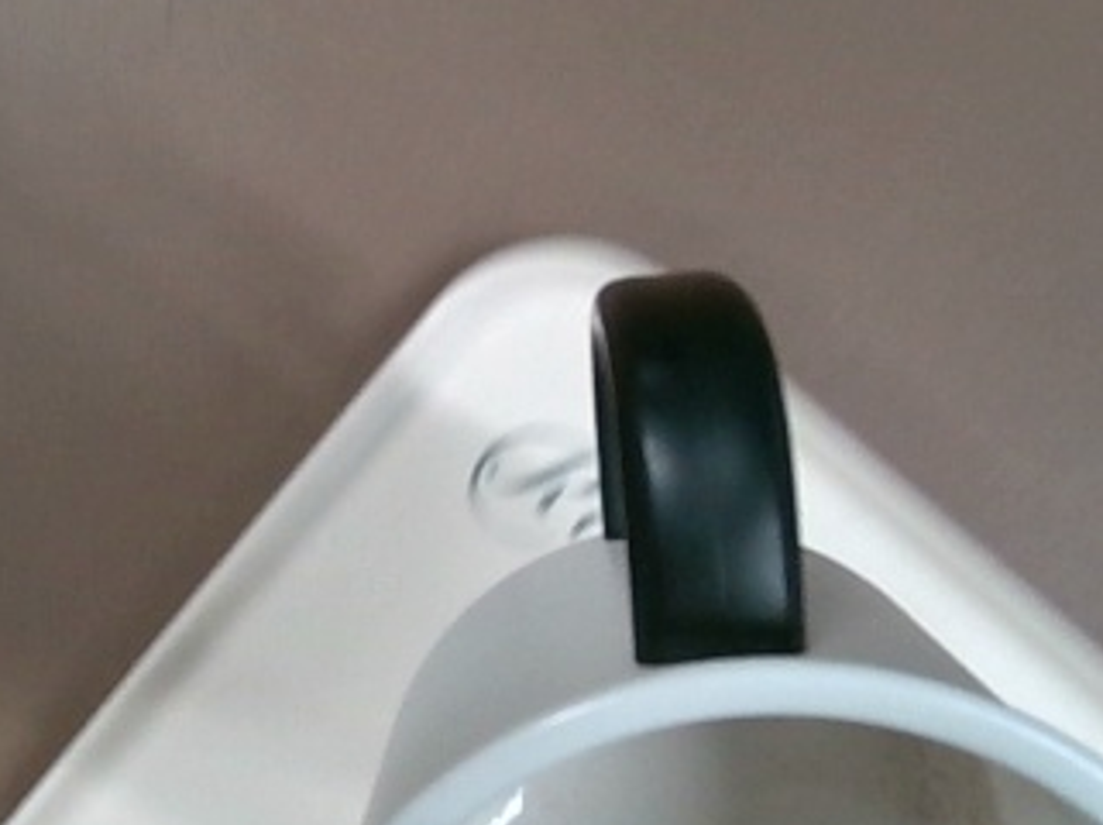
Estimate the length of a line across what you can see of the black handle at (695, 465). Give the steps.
Real size ≈ 3.9 cm
Edge pixels: (678, 277), (714, 657)
Size in the image = √((714 - 678)² + (657 - 277)²) = 382 px
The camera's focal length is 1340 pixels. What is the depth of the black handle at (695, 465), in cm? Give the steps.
Distance = focal length · real size / size in the image = 1340 · 3.9 / 382 = 13.7 cm
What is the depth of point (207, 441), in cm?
29.8
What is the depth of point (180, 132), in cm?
29.1
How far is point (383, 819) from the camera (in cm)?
13.3
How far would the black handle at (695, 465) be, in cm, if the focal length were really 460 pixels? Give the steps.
Distance = focal length · real size / size in the image = 460 · 3.9 / 382 = 4.7 cm
